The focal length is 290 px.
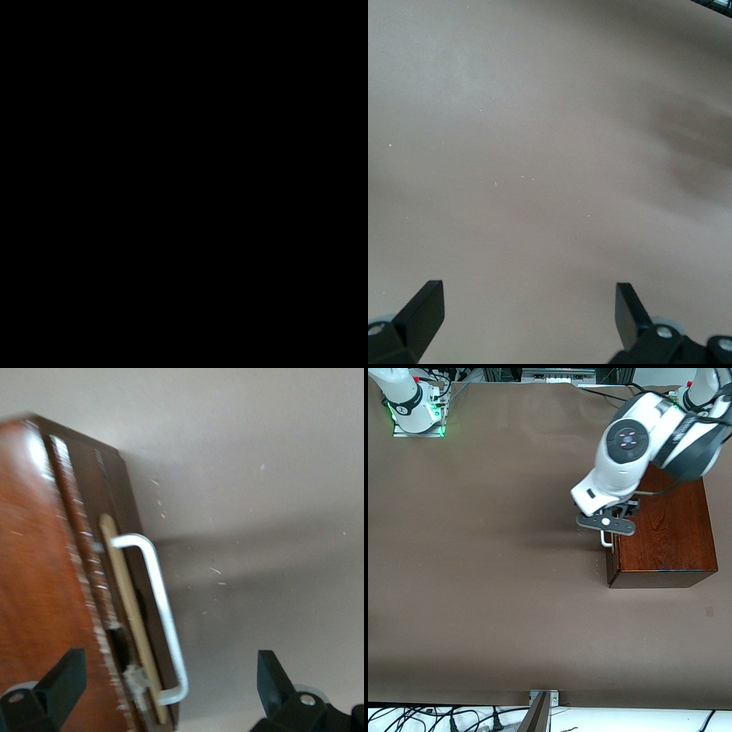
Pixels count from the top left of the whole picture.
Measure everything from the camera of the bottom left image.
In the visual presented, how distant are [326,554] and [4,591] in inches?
14.83

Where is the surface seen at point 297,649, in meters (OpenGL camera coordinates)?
(0.173, -0.149, -0.434)

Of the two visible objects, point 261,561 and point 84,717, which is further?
point 261,561

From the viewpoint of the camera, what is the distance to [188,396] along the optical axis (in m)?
0.357

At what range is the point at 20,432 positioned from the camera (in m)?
0.175

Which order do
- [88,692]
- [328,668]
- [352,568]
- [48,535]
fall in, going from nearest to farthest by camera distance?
[48,535]
[88,692]
[352,568]
[328,668]

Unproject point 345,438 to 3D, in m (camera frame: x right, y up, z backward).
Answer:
(0.205, 0.139, -0.363)

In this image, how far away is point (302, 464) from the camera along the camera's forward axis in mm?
372

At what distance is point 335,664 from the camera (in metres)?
0.438

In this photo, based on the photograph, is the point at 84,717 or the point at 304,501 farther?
the point at 304,501

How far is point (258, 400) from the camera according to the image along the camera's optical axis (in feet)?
1.169

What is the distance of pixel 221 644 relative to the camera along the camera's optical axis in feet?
1.423

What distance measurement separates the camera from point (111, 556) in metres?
0.235

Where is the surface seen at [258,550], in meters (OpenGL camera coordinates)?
(0.104, -0.002, -0.400)

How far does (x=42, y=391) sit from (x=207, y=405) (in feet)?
0.666

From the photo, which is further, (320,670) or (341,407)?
(320,670)

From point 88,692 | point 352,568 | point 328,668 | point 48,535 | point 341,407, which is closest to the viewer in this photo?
point 48,535

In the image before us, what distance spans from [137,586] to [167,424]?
21.2 cm

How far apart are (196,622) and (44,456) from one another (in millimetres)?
313

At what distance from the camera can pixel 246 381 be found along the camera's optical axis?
1.155ft

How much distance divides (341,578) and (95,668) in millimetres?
349

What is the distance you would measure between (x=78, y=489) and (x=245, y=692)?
402 millimetres

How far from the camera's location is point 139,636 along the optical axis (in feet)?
0.820
